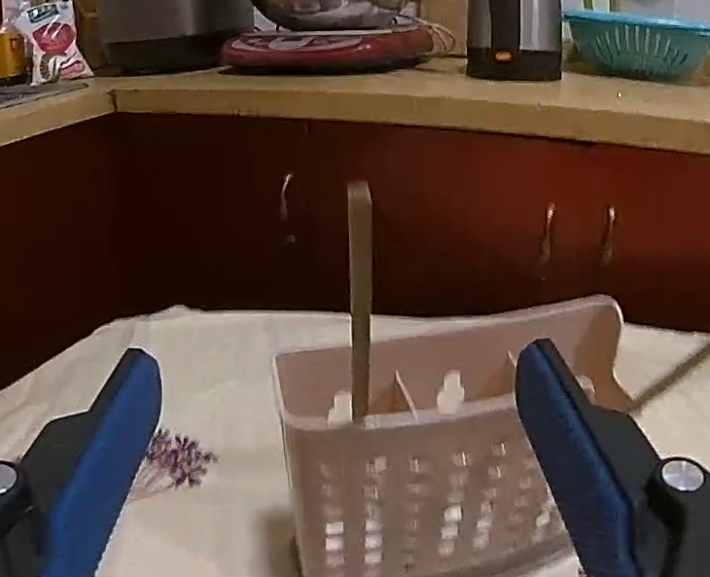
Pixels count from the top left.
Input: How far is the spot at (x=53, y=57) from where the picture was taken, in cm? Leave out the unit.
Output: 99
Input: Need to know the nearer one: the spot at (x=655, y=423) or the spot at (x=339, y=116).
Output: spot at (x=655, y=423)
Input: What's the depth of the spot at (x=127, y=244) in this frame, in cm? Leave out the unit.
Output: 100
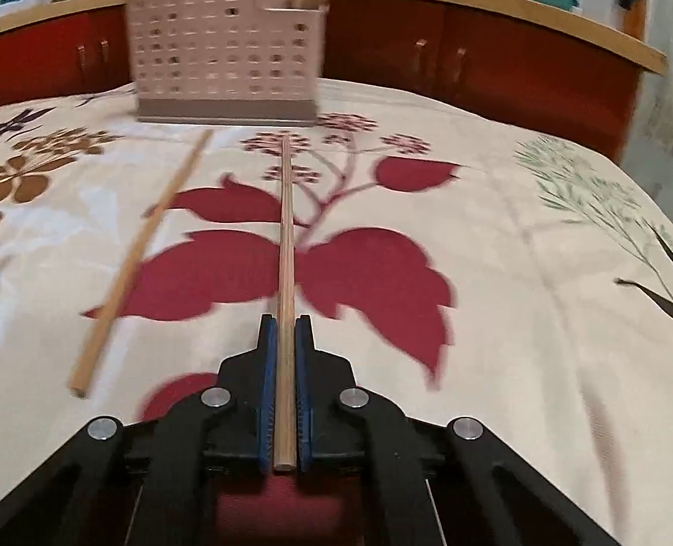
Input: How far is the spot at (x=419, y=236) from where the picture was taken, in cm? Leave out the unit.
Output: 19
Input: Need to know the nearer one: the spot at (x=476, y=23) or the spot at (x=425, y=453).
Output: spot at (x=425, y=453)
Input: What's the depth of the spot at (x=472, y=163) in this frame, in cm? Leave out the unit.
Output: 28
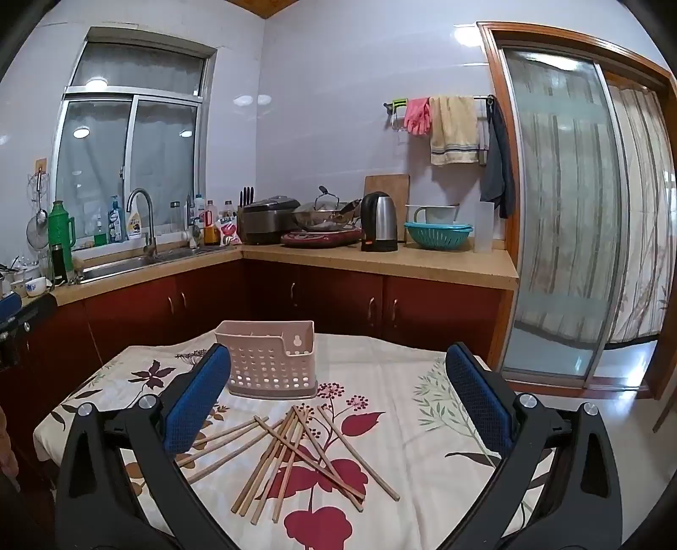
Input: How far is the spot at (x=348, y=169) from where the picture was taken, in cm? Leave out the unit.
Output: 144
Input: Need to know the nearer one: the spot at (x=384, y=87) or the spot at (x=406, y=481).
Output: spot at (x=406, y=481)
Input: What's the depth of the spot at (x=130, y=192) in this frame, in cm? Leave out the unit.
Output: 120
